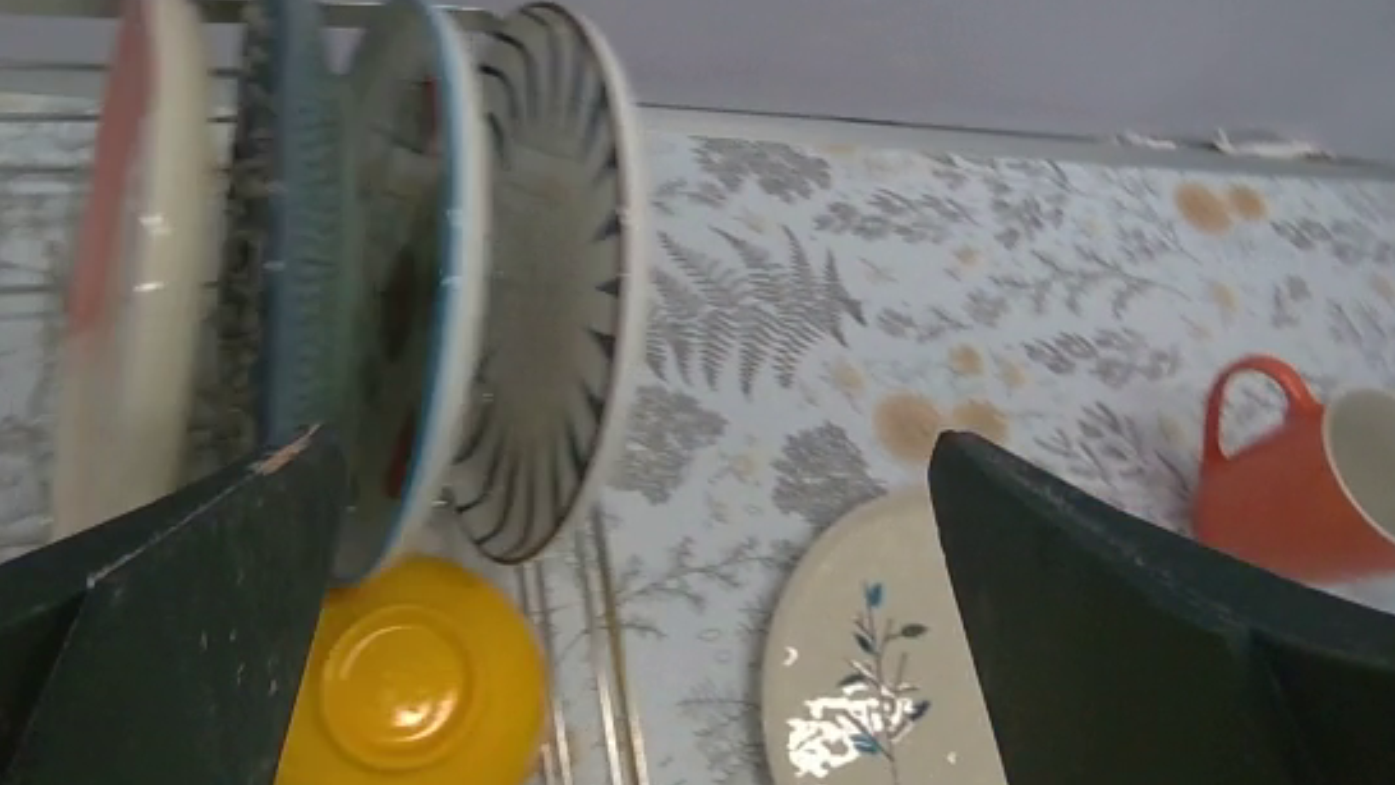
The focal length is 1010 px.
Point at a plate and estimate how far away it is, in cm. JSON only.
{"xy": [545, 425], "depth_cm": 35.1}
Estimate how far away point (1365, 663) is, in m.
0.064
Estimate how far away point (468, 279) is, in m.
0.268
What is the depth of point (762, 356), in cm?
51.3
